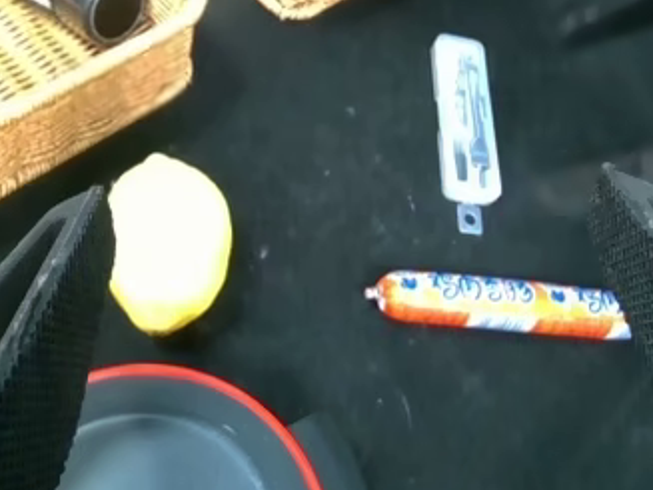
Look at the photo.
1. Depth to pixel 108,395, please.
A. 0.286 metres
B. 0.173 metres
A
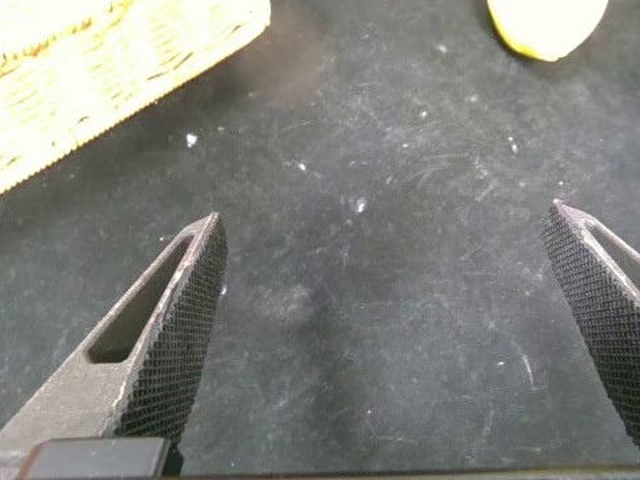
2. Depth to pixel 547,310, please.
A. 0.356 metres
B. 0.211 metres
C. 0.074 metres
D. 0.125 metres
B
